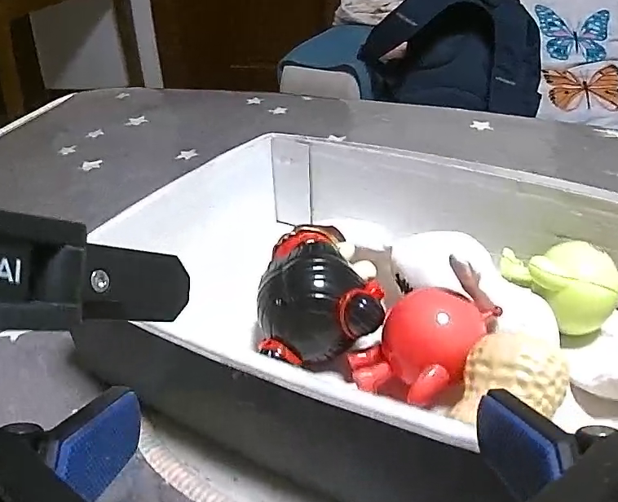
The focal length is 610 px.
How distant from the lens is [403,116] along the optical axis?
608 millimetres

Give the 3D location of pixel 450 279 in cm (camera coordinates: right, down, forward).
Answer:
(7.0, 1.4, 29.6)

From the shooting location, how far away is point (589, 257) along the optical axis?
0.281 meters

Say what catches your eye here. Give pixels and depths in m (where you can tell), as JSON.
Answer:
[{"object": "green toy", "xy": [579, 289], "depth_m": 0.275}, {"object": "tan ribbed toy", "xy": [520, 376]}, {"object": "red round toy", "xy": [425, 332], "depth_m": 0.264}]

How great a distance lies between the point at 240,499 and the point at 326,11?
6.586 ft

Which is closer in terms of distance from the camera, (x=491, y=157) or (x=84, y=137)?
(x=491, y=157)

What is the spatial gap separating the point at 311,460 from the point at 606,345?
175mm

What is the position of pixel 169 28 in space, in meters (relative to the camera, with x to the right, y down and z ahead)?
(-0.572, -0.915, 2.340)

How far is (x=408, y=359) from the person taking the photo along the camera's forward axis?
0.266 meters

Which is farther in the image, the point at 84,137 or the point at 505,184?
the point at 84,137

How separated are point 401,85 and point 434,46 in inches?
4.66

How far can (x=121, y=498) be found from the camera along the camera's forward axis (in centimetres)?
24.1

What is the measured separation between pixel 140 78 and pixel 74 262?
2.613m

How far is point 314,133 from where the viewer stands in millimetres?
583

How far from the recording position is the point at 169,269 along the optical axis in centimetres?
15.9

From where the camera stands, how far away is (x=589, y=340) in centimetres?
29.7

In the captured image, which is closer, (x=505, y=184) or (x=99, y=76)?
(x=505, y=184)

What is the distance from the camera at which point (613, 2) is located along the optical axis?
4.408 ft
